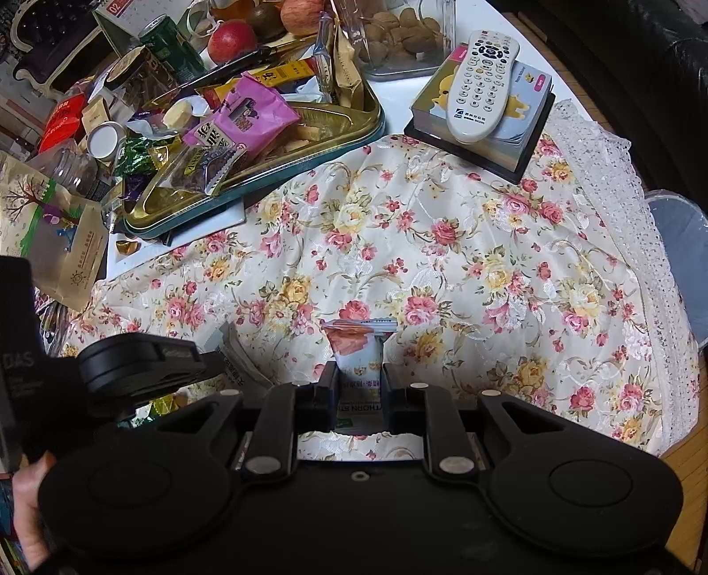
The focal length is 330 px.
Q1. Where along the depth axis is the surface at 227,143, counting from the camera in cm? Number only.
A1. 27.3

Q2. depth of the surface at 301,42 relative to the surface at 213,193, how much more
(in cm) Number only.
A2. 6.8

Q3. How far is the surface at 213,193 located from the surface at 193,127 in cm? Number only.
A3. 10.3

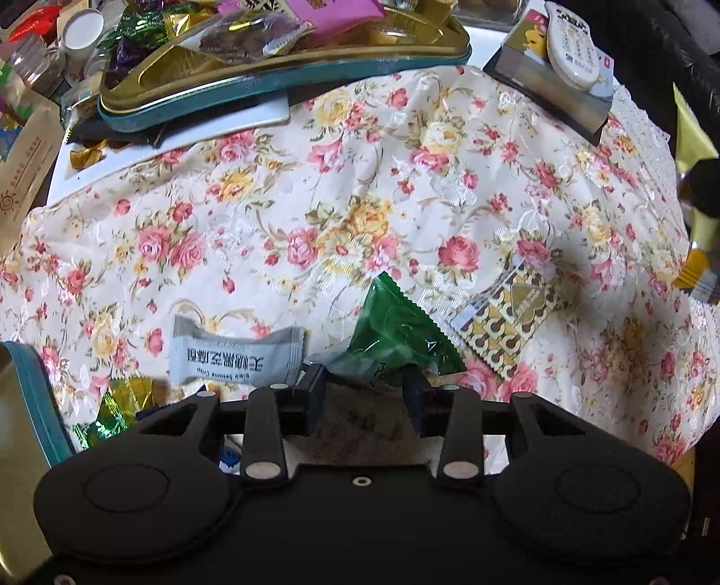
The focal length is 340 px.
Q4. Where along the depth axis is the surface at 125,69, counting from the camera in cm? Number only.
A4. 14.9

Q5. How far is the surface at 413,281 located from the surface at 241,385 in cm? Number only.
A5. 11.6

